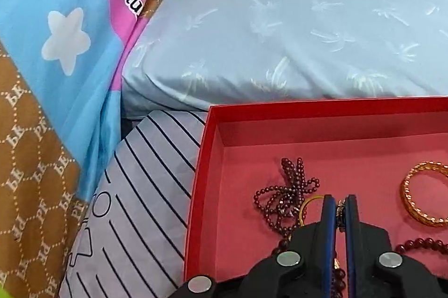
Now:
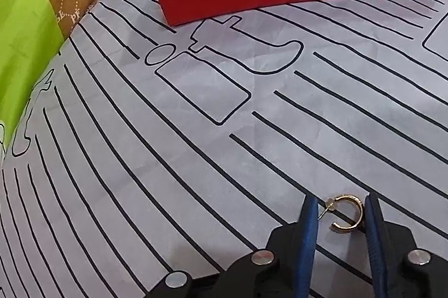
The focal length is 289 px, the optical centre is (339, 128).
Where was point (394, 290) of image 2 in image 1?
on the gripper
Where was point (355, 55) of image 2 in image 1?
out of view
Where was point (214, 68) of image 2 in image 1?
out of view
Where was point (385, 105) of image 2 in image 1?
out of view
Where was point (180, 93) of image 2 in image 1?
out of view
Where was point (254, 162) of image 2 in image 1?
out of view
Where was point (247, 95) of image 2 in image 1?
out of view
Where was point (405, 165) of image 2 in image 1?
out of view
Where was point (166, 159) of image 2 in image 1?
out of view
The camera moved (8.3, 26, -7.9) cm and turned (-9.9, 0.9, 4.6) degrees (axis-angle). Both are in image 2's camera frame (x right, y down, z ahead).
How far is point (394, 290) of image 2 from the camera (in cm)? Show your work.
Same point in image 1: it moves with the camera, so can't triangulate
Depth ≈ 6.9 cm
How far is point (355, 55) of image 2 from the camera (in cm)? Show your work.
Same point in image 1: out of view, so can't triangulate
Depth ≈ 18.4 cm
